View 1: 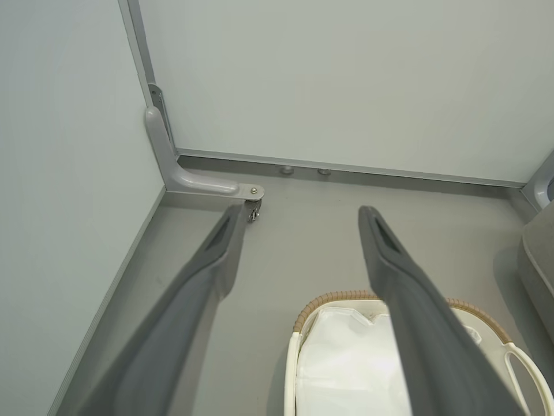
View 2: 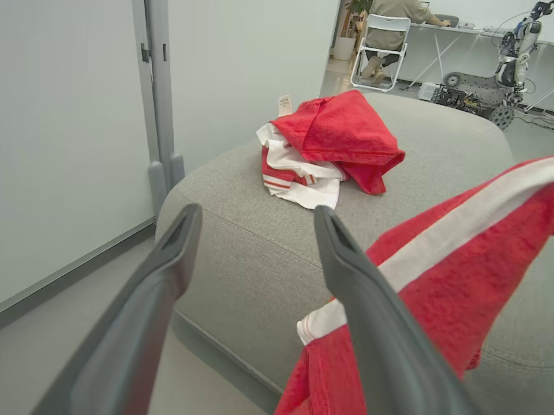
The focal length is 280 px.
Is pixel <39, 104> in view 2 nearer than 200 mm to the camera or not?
No.
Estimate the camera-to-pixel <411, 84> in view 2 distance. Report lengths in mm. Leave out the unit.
3589
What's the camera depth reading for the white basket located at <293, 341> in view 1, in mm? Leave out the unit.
336
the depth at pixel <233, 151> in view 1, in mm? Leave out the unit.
693
